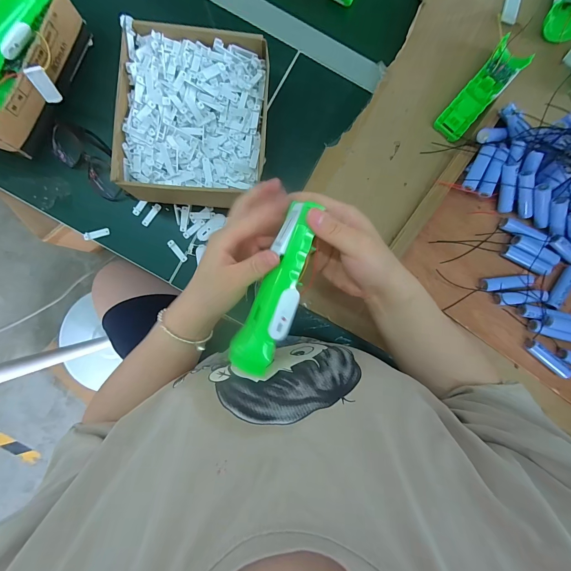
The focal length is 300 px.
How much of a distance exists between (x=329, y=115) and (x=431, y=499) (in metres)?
0.46

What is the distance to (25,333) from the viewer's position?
1.17 metres

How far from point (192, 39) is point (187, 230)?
24.6 cm

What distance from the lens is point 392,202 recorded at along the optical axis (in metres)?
0.45

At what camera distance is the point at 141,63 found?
379 mm

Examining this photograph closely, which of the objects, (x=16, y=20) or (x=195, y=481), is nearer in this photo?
(x=195, y=481)

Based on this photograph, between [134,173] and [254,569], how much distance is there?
415mm

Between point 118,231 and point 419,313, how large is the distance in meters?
0.43

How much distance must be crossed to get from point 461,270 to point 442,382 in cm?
18.9

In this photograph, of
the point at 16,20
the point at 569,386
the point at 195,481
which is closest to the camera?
the point at 195,481

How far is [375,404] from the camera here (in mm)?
241

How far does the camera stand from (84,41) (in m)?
0.43

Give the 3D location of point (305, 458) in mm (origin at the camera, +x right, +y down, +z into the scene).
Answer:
(14, 119, 208)

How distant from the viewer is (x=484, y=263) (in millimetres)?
437

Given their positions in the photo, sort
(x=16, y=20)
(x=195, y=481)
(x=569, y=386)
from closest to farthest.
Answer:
(x=195, y=481)
(x=16, y=20)
(x=569, y=386)

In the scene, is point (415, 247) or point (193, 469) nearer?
point (193, 469)

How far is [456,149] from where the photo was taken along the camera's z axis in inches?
17.32

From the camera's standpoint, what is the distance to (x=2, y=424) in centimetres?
117.6

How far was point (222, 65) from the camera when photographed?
393 mm

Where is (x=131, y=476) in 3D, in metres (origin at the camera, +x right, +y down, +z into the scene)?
(-0.114, 0.141, 0.222)

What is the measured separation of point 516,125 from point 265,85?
336 mm

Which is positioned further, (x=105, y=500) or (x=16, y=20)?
(x=16, y=20)

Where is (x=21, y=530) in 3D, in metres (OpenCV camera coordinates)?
(-0.170, 0.157, 0.194)
